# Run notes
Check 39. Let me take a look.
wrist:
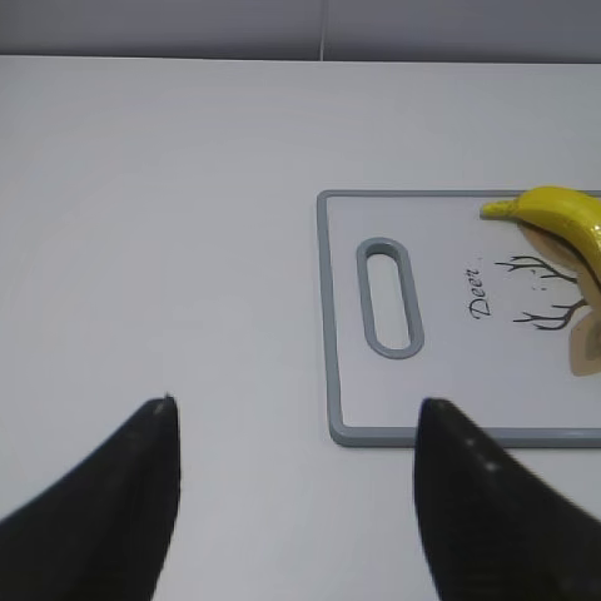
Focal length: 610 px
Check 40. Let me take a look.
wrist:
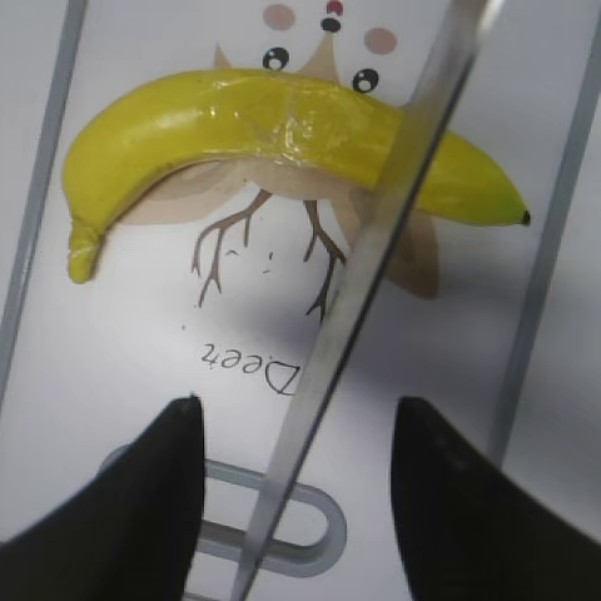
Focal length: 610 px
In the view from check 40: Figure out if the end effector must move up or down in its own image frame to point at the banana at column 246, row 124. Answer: up
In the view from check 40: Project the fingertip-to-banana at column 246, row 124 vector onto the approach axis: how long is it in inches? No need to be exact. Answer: 5 inches
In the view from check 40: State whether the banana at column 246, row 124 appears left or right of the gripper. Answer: left
